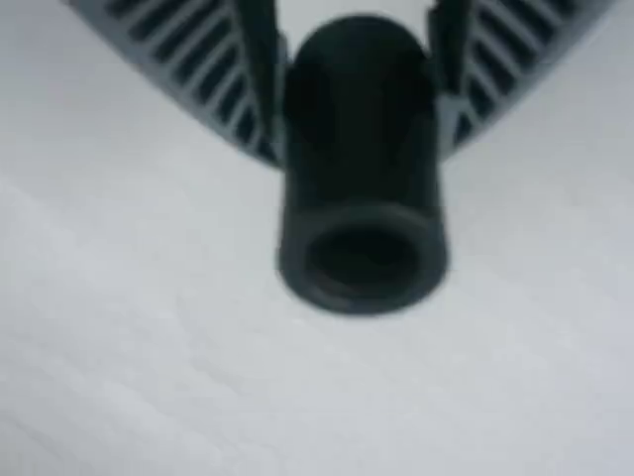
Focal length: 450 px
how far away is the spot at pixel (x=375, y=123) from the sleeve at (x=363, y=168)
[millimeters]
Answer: Around 9 mm, point to point.
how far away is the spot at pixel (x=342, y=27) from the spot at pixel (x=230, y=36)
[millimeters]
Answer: Around 29 mm, point to point.
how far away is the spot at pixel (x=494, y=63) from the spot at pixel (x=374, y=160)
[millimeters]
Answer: Around 24 mm, point to point.
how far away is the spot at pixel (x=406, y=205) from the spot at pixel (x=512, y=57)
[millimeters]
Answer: Around 27 mm, point to point.
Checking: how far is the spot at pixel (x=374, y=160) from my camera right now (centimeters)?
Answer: It's roughly 7.1 cm from the lens.
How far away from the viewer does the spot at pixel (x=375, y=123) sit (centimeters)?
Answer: Approximately 7.5 cm.
